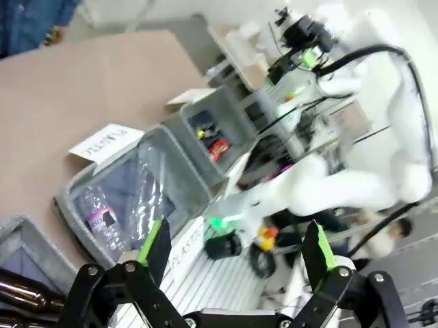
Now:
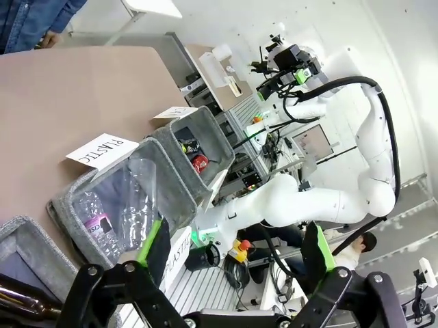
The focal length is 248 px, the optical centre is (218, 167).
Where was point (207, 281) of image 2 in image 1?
[230, 271]
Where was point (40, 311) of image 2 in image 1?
[42, 304]
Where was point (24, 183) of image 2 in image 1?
[30, 180]
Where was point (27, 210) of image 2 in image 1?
[28, 207]
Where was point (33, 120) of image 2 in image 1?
[37, 117]
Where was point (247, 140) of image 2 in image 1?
[277, 121]
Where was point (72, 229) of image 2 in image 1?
[73, 225]
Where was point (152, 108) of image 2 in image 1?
[168, 93]
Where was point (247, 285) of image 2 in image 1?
[274, 274]
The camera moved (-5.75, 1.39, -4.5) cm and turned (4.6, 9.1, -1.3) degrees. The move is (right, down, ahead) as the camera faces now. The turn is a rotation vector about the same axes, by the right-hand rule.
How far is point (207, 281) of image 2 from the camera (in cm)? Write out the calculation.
Same point in image 1: (230, 271)
Lens distortion: too large to triangulate
Estimated depth ≈ 84.8 cm
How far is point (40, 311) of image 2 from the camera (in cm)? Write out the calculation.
Same point in image 1: (42, 304)
Lens distortion: too large to triangulate
Estimated depth ≈ 24.7 cm
